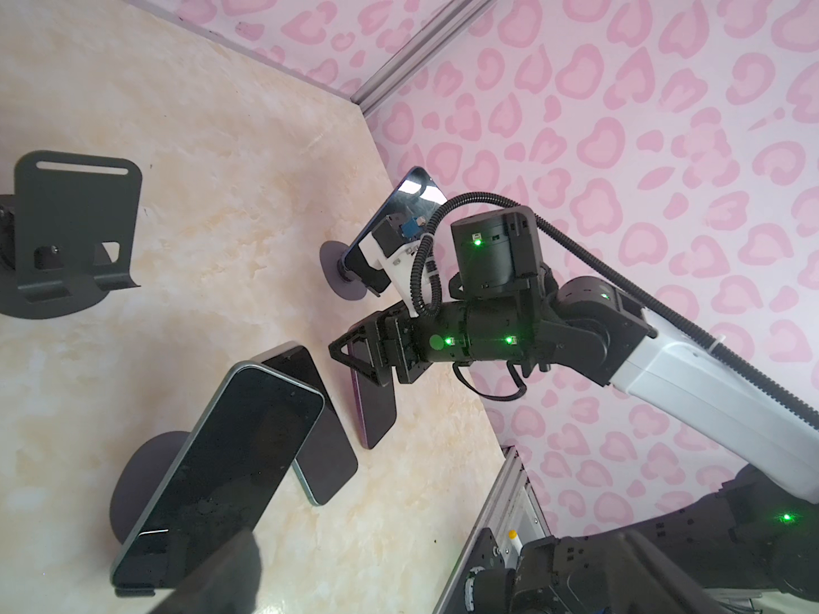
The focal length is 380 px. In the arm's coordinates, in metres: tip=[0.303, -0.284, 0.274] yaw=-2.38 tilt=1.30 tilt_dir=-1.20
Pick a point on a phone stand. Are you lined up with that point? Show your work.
Phone stand: pixel (33, 263)
Where the gripper would land if lowered vertically: (61, 604)
Gap right in the picture: about -0.096 m
Gap up in the picture: about 0.146 m
Picture right, in the arm's axes = (cos(yaw), sin(yaw)) = (cos(-2.38), sin(-2.38)) = (-0.724, -0.690)
Picture up, in the arm's axes = (-sin(yaw), cos(yaw)) = (0.690, -0.724)
Move = gap right * picture right + gap up * picture up = -0.096 * (-0.724, -0.690) + 0.146 * (0.690, -0.724) = (0.170, -0.039) m
Target = tip + move = (0.303, -0.284) + (0.170, -0.039) = (0.473, -0.323) m
Distance to move = sqrt(0.170^2 + (-0.039)^2) = 0.174 m
Lined up (within 0.02 m)? 0.174 >= 0.02, so no
